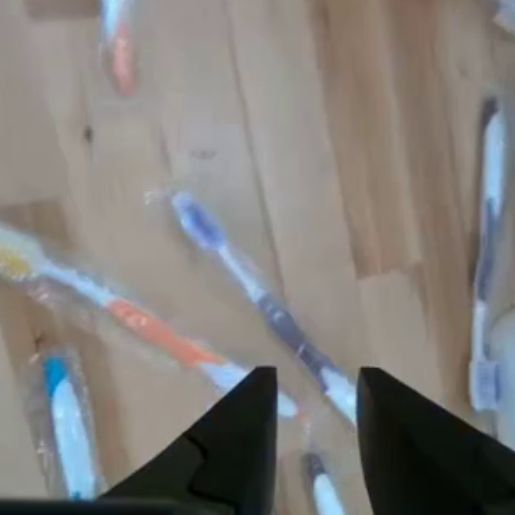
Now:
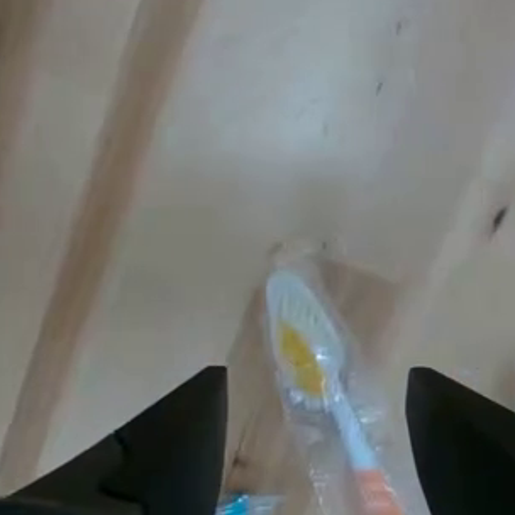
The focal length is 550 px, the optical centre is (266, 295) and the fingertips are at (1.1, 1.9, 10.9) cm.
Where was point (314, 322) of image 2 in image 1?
[8, 239]
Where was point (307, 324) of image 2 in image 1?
[3, 242]
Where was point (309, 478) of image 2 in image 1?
[84, 329]
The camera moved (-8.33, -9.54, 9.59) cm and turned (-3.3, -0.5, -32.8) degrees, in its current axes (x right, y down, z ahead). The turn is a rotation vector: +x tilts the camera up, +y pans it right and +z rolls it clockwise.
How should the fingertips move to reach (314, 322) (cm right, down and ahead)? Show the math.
Match in image 1: (8, 239)
Lens distortion: small
Without the rotation = (8, 239) rotated by (3.3, 0.5, 32.8) degrees = (91, 77)
Parallax in y = 77 − 322 = -245 px
Pixels from centre = 77 − 295 = -218 px
Depth = (focal length × move down − pixels from centre × move ahead) / parallax = (550 × (-9.54) − (-218) × 9.59) / (-245) = (-5247 − (-2090.62)) / (-245) = -3156.38 / (-245) = 12.9 cm
Right of the camera = (x − centre x) × depth / focal length = (314 − 266) × 12.9 / 550 = 1.1 cm
Down from the camera = (y − centre y) × depth / focal length = (322 − 295) × 12.9 / 550 = 0.6 cm
From the fingertips = (right, down, depth) − fingertips = (1.1, 0.6, 12.9) − (1.1, 1.9, 10.9) = (0.0, -1.3, 2.0) cm
Between the fingers? no
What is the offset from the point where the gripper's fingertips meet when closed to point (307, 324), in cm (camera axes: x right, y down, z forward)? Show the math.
Match in image 1: (3, 242)
Lens distortion: small
Without the rotation = (3, 242) rotated by (3.3, 0.5, 32.8) degrees = (85, 77)
Parallax in y = 77 − 324 = -247 px
Pixels from centre = 77 − 295 = -218 px
Depth = (focal length × move down − pixels from centre × move ahead) / parallax = (550 × (-9.54) − (-218) × 9.59) / (-247) = (-5247 − (-2090.62)) / (-247) = -3156.38 / (-247) = 12.8 cm
Right of the camera = (x − centre x) × depth / focal length = (307 − 266) × 12.8 / 550 = 1.0 cm
Down from the camera = (y − centre y) × depth / focal length = (324 − 295) × 12.8 / 550 = 0.7 cm
From the fingertips = (right, down, depth) − fingertips = (1.0, 0.7, 12.8) − (1.1, 1.9, 10.9) = (-0.1, -1.2, 1.9) cm
Between the fingers? no
